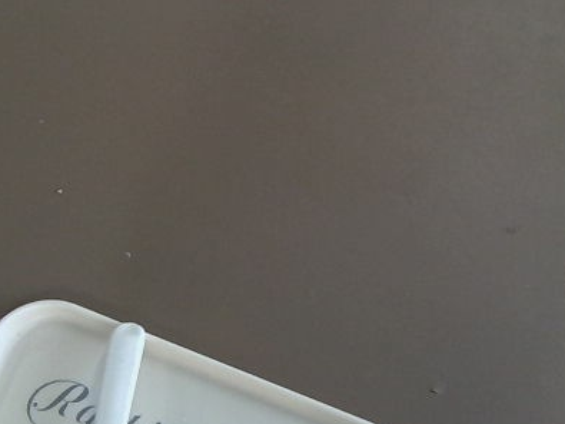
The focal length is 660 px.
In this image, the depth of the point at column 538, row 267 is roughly fourteen inches.
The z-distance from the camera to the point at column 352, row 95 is fifteen inches.
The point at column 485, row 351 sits thirteen inches from the camera.
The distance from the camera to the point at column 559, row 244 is fourteen inches.
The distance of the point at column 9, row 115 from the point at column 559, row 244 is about twelve inches.
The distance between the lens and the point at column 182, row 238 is fourteen inches.
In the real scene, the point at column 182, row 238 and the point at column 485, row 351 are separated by seven inches, point to point.
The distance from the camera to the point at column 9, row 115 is fifteen inches.
